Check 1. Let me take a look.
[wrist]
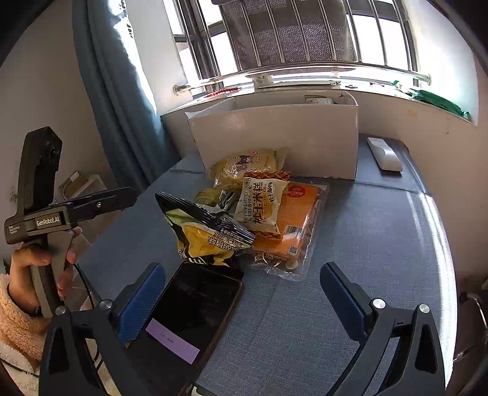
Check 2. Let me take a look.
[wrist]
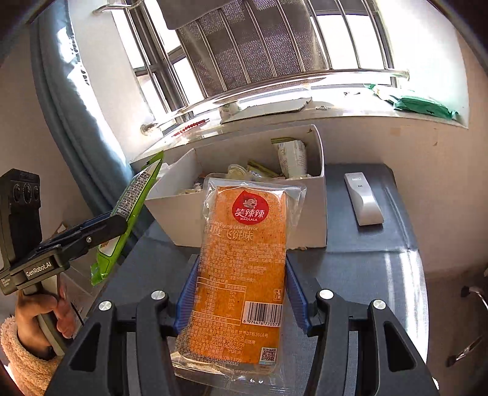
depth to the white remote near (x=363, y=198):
10.3 inches
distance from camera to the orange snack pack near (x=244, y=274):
4.1 inches
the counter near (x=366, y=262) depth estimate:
8.1 inches
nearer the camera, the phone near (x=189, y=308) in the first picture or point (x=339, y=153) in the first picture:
the phone near (x=189, y=308) in the first picture
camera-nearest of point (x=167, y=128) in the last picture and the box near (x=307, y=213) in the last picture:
the box near (x=307, y=213) in the last picture
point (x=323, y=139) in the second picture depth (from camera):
15.0 inches
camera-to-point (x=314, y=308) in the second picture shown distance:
2.7 inches
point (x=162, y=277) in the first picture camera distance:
3.8 inches
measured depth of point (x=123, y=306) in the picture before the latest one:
2.4 inches
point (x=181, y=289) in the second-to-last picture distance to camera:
6.8 inches
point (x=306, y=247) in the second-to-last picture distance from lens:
7.5 inches
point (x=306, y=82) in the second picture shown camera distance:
25.4 inches
